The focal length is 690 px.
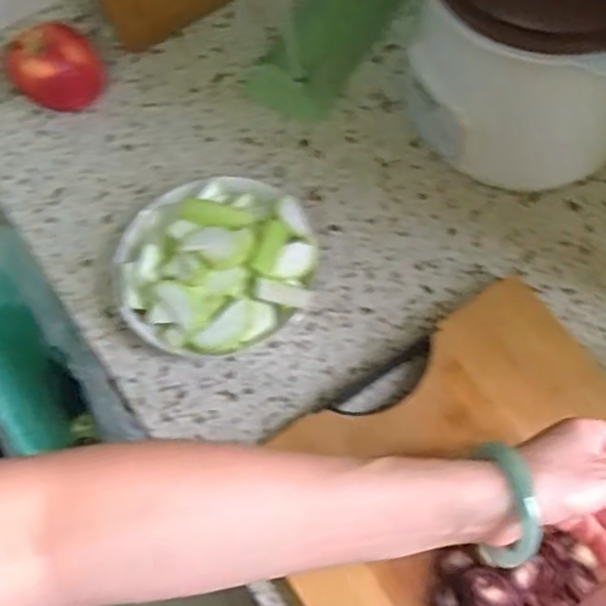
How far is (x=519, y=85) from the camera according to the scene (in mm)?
500

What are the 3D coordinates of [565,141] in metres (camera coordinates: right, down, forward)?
(0.220, -0.135, 0.554)

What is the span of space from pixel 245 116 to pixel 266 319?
0.23 metres

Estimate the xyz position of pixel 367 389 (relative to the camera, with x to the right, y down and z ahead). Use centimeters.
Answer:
(5.6, 7.3, 57.8)

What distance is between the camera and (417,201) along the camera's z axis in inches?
25.33

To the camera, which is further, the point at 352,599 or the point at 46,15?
the point at 46,15

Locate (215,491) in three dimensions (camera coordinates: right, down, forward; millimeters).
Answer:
(-39, 88, 335)

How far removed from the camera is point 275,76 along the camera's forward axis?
69.9 cm

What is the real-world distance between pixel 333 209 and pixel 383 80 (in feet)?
0.52

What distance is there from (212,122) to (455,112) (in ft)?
0.88

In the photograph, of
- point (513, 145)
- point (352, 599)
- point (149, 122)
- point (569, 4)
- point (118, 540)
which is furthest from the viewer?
point (149, 122)

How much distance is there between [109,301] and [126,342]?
44 millimetres

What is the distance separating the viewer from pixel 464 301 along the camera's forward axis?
591mm

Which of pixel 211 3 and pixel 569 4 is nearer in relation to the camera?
pixel 569 4

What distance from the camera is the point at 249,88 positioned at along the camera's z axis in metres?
0.71

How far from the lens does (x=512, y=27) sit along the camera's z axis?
46.1 cm

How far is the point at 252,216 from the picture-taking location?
609 millimetres

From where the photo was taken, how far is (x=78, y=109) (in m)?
0.73

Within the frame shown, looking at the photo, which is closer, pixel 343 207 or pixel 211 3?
pixel 343 207

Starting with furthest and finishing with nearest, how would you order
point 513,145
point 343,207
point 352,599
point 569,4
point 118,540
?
point 343,207 → point 513,145 → point 352,599 → point 569,4 → point 118,540

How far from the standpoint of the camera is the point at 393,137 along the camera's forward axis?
67.7cm

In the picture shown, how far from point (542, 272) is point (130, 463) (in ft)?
1.32
